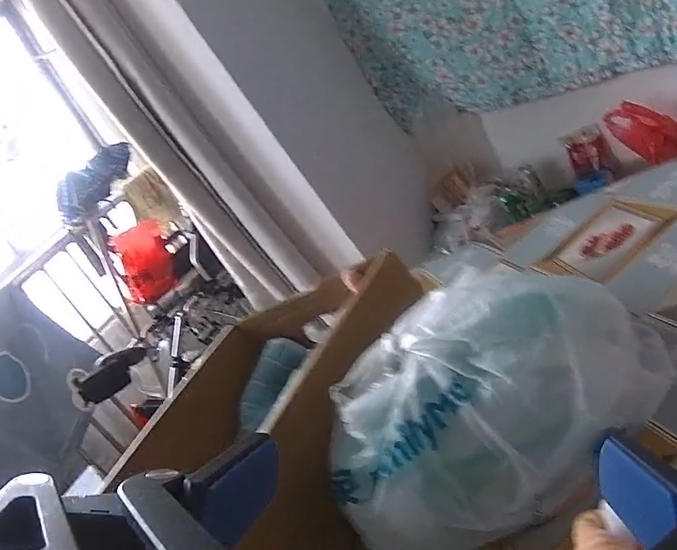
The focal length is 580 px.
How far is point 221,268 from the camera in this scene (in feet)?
7.158

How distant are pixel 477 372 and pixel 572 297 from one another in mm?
78

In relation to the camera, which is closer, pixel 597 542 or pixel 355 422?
pixel 597 542

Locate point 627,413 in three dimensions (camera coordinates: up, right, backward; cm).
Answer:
(-8.8, 18.2, -33.6)

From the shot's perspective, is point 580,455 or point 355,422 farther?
point 355,422

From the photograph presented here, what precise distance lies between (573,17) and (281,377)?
1.474 meters

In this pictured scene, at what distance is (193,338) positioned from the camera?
84.16 inches

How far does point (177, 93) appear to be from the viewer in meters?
1.865

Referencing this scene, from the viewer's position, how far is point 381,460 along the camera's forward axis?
1.182 feet

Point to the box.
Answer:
[287,376]

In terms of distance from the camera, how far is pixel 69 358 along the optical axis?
8.018 feet

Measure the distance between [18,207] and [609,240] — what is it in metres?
2.905

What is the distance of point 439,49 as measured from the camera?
190.0cm

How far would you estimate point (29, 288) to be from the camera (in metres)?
2.540

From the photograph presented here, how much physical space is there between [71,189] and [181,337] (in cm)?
93.8

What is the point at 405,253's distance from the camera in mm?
1976

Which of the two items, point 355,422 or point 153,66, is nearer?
point 355,422

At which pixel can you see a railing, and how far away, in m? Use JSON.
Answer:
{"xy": [76, 282], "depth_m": 2.716}

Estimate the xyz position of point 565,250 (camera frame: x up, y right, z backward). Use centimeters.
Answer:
(2.9, 24.2, -59.9)
